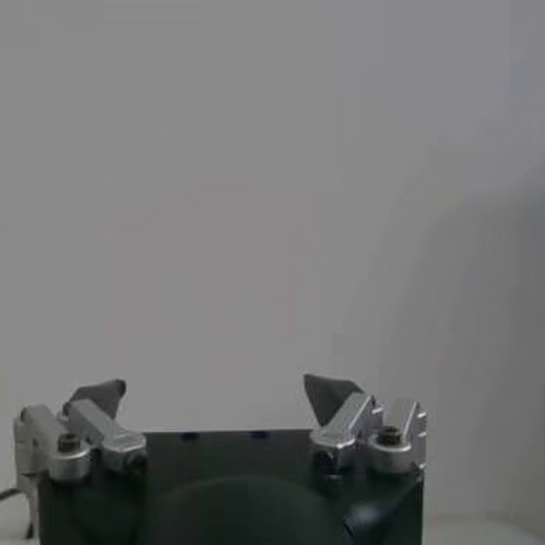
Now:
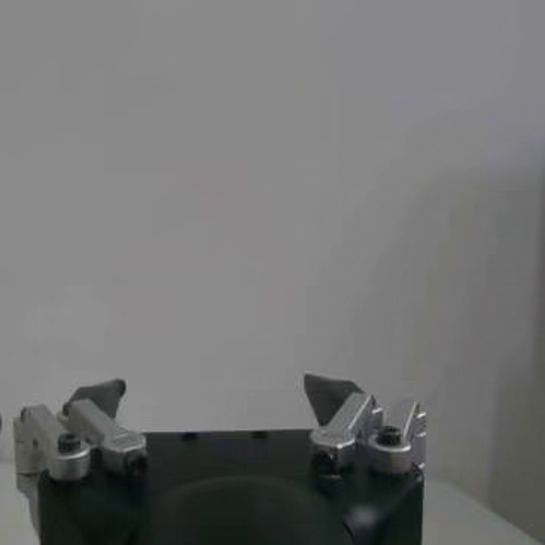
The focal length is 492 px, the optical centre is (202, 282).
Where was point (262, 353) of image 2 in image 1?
[297, 403]
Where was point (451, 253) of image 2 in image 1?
[479, 283]
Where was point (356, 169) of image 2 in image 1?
[371, 209]
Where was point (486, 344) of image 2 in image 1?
[528, 373]
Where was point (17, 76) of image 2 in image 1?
[34, 157]
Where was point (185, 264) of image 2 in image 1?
[210, 320]
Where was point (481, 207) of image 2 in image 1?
[504, 233]
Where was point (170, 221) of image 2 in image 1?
[192, 279]
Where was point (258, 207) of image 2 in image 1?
[277, 257]
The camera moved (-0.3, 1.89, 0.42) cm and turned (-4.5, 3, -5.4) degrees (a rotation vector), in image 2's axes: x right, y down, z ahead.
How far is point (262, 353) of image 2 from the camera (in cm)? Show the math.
In image 1: (297, 403)
Lens distortion: small
Corrected for the turn = (297, 403) rotated by (4.5, -3, 5.4) degrees = (260, 369)
Parallax in y = 369 − 353 = 16 px
Pixels from centre = 369 − 282 = 87 px
Depth = (focal length × move down − pixels from centre × move ahead) ÷ parallax = (492 × 1.89 − 87 × 0.42) ÷ 16 = (929.88 − 36.54) ÷ 16 = 893.34 ÷ 16 = 55.8 cm
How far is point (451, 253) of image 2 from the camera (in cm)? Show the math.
In image 1: (479, 283)
Lens distortion: small
Corrected for the turn = (479, 283) rotated by (4.5, -3, 5.4) degrees = (447, 269)
Parallax in y = 269 − 253 = 16 px
Pixels from centre = 269 − 282 = -13 px
Depth = (focal length × move down − pixels from centre × move ahead) ÷ parallax = (492 × 1.89 − (-13) × 0.42) ÷ 16 = (929.88 − (-5.46)) ÷ 16 = 935.34 ÷ 16 = 58.5 cm
